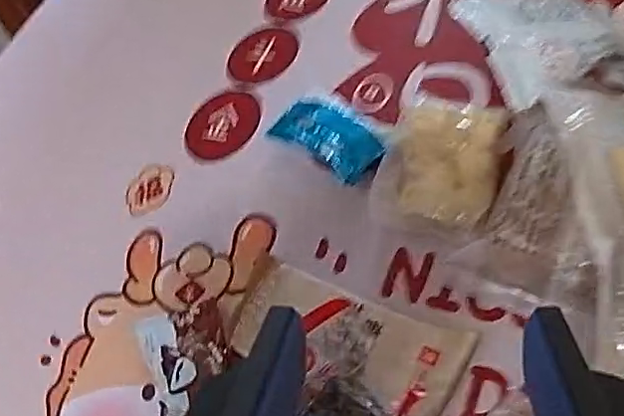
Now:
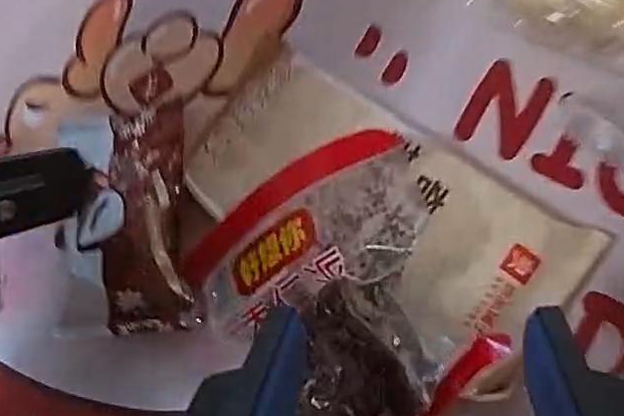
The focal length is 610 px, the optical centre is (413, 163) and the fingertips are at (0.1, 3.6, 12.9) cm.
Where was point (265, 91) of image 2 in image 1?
[268, 286]
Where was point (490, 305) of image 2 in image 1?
[415, 381]
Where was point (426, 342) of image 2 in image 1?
[384, 404]
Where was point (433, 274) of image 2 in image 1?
[381, 369]
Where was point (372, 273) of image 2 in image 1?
[349, 371]
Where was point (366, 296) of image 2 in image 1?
[348, 382]
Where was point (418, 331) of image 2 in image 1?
[379, 399]
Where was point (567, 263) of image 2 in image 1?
[455, 351]
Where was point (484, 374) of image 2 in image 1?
[419, 415]
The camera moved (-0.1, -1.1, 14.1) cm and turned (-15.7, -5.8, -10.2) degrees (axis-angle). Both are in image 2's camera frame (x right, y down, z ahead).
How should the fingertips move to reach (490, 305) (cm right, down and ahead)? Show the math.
In image 1: (415, 381)
Lens distortion: too large to triangulate
Estimated depth ≈ 15.7 cm
Right of the camera = (x - centre x) * depth / focal length = (490 - 413) * 15.7 / 610 = 2.0 cm
Down from the camera = (y - centre y) * depth / focal length = (305 - 163) * 15.7 / 610 = 3.7 cm
Offset = (right, down, depth) - fingertips = (2.0, 3.7, 15.7) - (0.1, 3.6, 12.9) = (1.9, 0.1, 2.8) cm
Between the fingers? no
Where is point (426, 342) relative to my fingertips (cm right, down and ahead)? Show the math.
In image 1: (384, 404)
Lens distortion: too large to triangulate
Estimated depth ≈ 14.5 cm
Right of the camera = (x - centre x) * depth / focal length = (426 - 413) * 14.5 / 610 = 0.3 cm
Down from the camera = (y - centre y) * depth / focal length = (342 - 163) * 14.5 / 610 = 4.3 cm
Offset = (right, down, depth) - fingertips = (0.3, 4.3, 14.5) - (0.1, 3.6, 12.9) = (0.2, 0.7, 1.6) cm
Between the fingers? maybe
